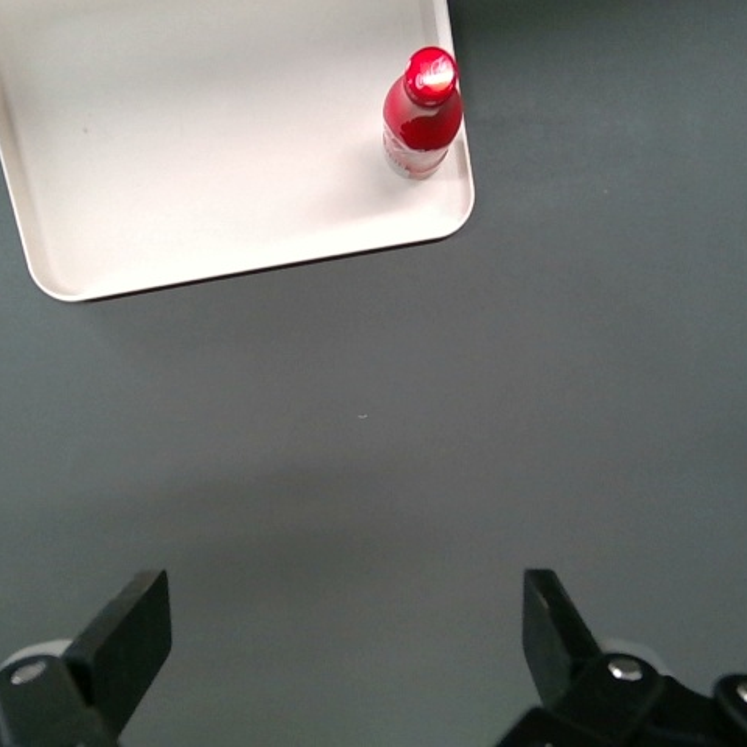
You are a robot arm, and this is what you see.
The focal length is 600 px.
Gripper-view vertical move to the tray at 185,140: Up.
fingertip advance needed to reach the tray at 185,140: 36.6 cm.
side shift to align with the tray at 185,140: Left by 15.1 cm.
